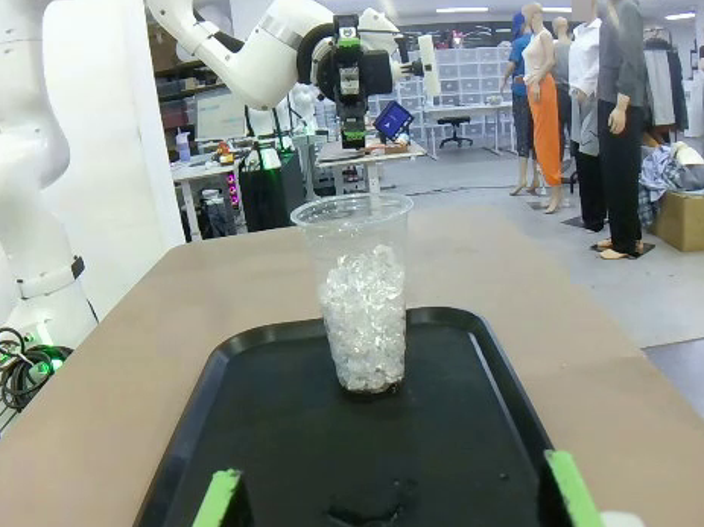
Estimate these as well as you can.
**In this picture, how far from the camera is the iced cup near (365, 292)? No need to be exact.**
Somewhere near 39 cm.

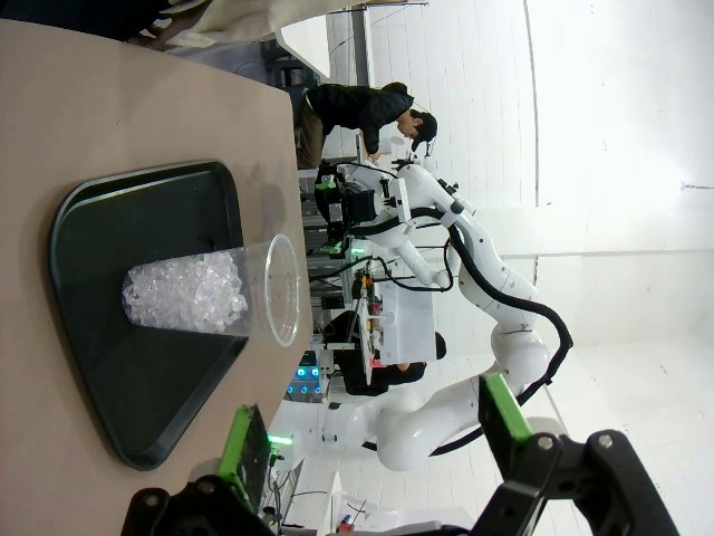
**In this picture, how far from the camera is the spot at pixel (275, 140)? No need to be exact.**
Somewhere near 73 cm.

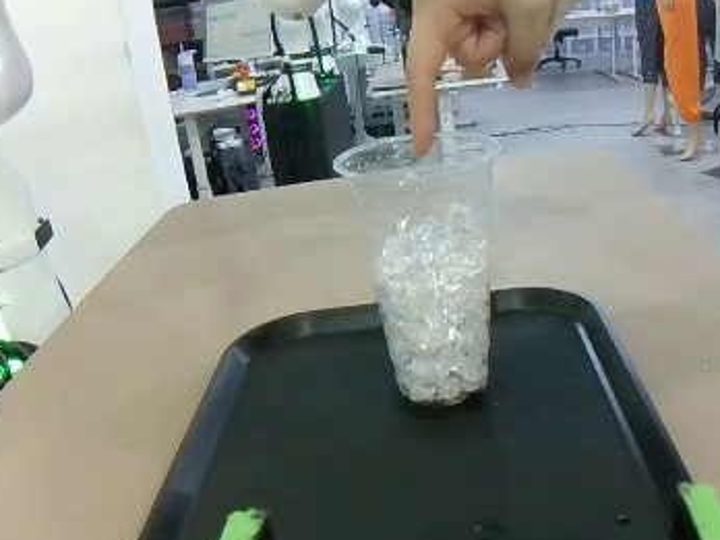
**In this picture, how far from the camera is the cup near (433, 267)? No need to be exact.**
Somewhere near 39 cm.

